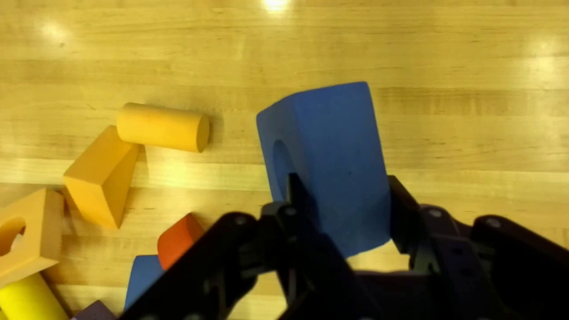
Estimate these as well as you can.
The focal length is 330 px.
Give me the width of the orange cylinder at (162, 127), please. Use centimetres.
3.6 cm.
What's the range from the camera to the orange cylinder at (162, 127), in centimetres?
29.2 cm.
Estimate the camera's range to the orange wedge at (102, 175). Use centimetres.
29.1 cm.
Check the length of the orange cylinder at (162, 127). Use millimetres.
82 mm.
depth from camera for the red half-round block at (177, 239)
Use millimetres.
301 mm.
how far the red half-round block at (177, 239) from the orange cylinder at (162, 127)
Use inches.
4.1 in.
